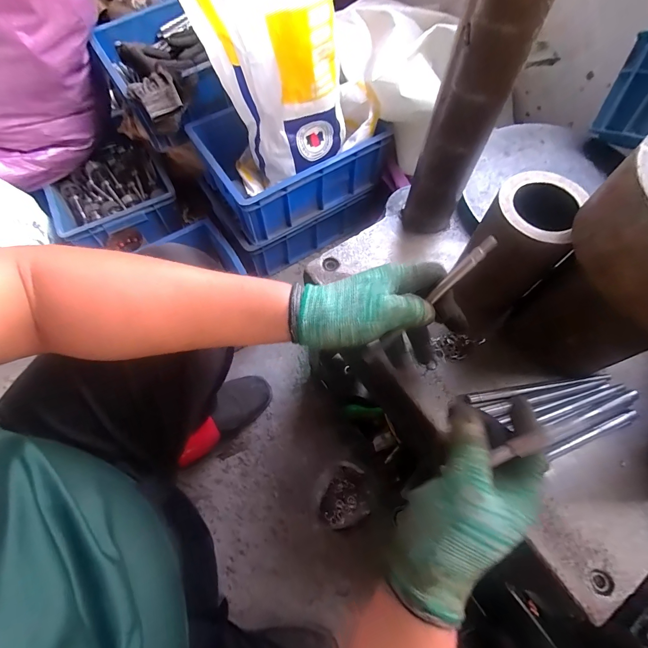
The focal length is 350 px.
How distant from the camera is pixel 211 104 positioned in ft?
2.584

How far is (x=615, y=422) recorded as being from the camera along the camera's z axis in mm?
369

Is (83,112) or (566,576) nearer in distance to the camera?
(566,576)

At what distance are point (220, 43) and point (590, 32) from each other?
0.707 m

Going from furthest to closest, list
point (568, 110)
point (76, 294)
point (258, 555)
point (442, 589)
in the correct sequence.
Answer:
1. point (568, 110)
2. point (258, 555)
3. point (76, 294)
4. point (442, 589)

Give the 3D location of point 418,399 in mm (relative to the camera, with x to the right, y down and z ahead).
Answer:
(105, 84, 392)

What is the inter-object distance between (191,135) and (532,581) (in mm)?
1024

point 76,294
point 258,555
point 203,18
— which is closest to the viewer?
point 76,294

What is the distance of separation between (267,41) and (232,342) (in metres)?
0.567

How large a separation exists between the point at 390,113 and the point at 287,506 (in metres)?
0.869

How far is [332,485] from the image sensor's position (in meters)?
0.738

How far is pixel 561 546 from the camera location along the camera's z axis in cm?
33.4

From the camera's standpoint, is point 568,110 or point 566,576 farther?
point 568,110

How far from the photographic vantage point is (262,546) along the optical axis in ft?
2.339

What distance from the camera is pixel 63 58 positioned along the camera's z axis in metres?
0.719

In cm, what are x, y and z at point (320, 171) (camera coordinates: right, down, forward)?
(-0.8, -33.2, 76.6)

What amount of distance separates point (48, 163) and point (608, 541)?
1211 mm

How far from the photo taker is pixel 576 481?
0.362 meters

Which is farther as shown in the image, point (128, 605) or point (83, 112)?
point (83, 112)

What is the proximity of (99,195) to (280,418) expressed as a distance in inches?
30.22

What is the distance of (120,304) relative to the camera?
0.308 m

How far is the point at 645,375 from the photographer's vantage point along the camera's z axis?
40.1cm

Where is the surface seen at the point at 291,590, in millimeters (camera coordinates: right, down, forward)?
(-63, 522, 689)
